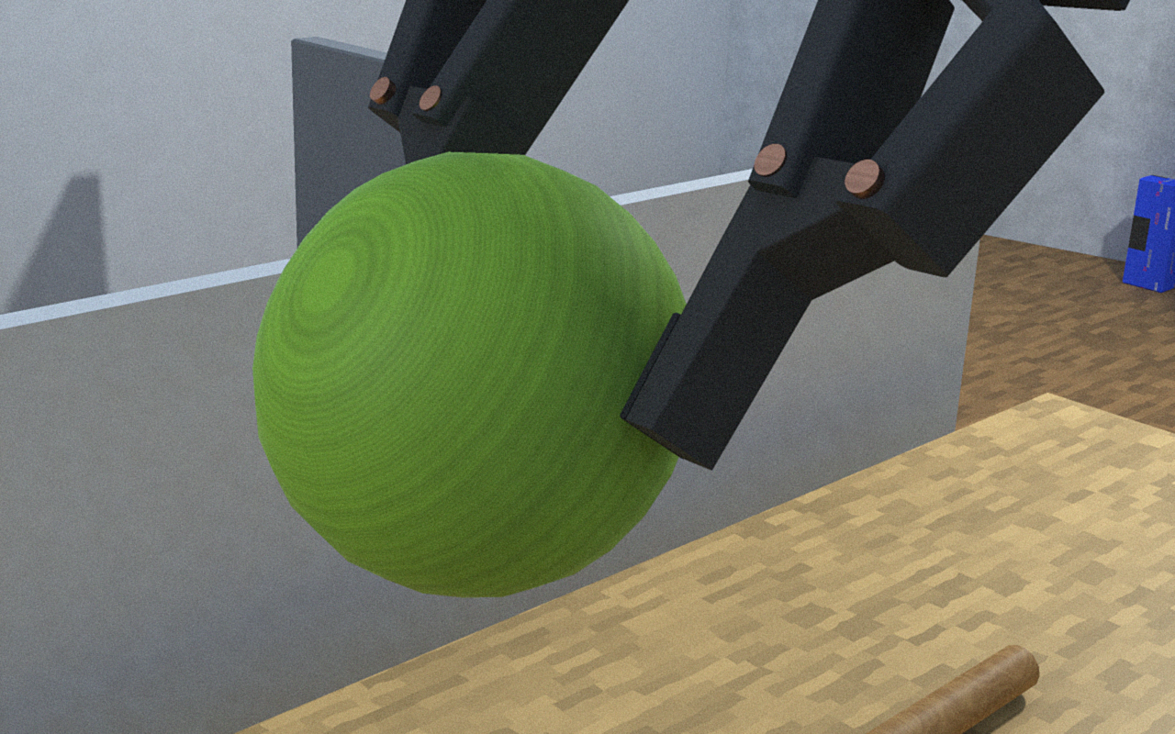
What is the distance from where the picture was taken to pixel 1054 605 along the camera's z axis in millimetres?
914

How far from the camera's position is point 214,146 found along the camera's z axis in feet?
9.895

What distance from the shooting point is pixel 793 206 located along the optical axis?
0.191 meters

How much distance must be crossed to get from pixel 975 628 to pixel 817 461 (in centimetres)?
33.5

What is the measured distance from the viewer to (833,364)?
3.890 ft

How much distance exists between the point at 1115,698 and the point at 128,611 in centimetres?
52.4

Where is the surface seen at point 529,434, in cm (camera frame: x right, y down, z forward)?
(-0.7, 0.8, 18.9)

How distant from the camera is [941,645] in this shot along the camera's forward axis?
0.865 m

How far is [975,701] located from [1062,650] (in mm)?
117

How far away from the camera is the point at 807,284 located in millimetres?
198

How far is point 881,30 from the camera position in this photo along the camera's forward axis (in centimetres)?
19.9

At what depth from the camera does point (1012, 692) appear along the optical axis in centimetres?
79.5

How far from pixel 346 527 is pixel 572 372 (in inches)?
1.46

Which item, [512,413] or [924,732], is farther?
[924,732]

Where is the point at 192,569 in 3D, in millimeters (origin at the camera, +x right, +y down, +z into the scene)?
(-212, 108, 822)

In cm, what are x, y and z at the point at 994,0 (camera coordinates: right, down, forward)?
(4.8, -4.3, 18.2)

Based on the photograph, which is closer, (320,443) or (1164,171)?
(320,443)

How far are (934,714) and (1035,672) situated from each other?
0.283ft

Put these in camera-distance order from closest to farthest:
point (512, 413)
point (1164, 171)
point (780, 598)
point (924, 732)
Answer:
point (512, 413)
point (924, 732)
point (780, 598)
point (1164, 171)

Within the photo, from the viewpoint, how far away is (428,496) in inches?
7.53

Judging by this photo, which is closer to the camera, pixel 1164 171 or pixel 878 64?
pixel 878 64

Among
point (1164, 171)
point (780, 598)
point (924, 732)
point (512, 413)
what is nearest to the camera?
point (512, 413)

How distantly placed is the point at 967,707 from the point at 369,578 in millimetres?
354
